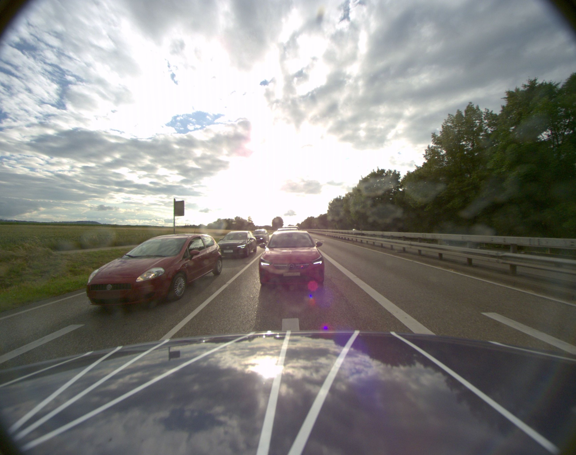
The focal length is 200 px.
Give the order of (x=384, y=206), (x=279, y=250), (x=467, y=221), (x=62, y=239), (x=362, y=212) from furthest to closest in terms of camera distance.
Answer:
(x=362, y=212) > (x=384, y=206) > (x=467, y=221) > (x=62, y=239) > (x=279, y=250)

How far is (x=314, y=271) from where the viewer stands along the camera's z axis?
4.80m

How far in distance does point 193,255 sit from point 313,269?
3.33 m

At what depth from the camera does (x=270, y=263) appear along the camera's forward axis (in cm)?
493

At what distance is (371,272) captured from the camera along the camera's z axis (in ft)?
24.1

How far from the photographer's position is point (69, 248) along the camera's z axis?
1312 cm

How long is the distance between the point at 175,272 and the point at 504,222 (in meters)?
23.4

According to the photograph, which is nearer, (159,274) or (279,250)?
(159,274)

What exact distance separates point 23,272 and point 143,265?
7647mm

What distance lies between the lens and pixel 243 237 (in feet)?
40.9

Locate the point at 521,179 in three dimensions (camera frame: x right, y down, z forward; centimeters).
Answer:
(1484, -318, 1289)

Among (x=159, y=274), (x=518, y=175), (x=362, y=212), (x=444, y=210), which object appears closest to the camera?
(x=159, y=274)

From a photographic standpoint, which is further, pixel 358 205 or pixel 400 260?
pixel 358 205

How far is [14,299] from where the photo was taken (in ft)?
17.6

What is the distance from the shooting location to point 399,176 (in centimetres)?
3902

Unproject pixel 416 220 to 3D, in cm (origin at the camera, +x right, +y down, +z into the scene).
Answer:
(1759, -125, 2788)

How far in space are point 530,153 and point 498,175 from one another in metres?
2.02

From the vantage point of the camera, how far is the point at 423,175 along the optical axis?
22.4 meters

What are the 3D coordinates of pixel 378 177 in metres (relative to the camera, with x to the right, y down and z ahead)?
(17.86, -10.41, 40.48)

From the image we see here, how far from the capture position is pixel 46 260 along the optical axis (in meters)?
9.03

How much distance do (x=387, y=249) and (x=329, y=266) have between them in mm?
7176

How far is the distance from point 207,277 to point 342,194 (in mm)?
70346

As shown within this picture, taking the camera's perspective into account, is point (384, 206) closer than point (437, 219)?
No
